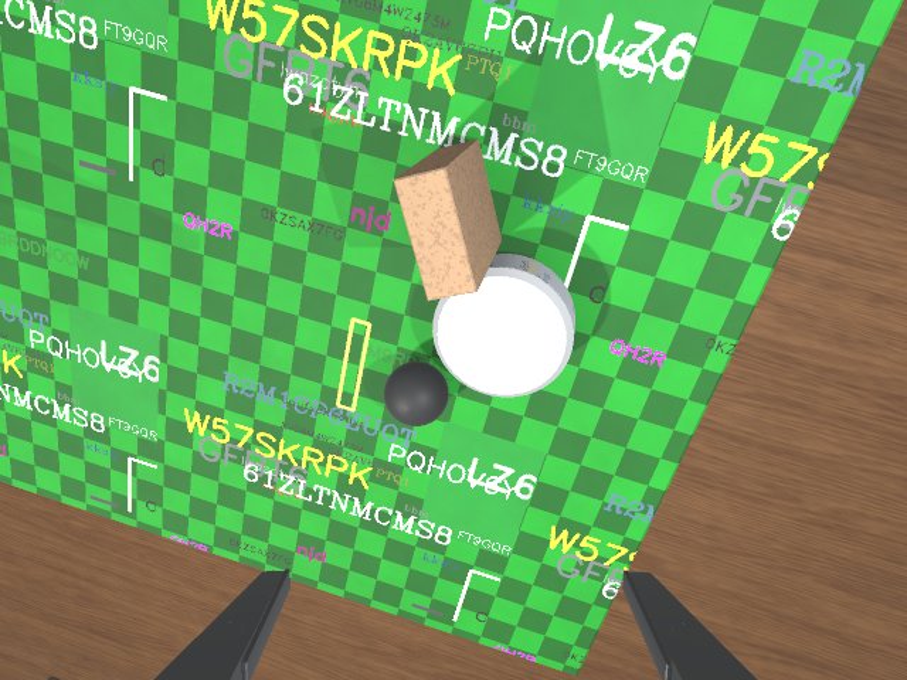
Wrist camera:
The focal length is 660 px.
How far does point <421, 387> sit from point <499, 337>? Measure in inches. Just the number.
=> 2.4
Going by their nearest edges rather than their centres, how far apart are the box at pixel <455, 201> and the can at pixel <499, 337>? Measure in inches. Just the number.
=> 0.3
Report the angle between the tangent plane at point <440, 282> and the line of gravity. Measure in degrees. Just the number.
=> 90
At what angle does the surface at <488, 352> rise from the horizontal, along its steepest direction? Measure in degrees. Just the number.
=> 0
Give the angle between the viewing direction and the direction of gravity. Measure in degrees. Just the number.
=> 27
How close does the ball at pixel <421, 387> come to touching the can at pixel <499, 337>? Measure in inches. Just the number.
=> 0.5
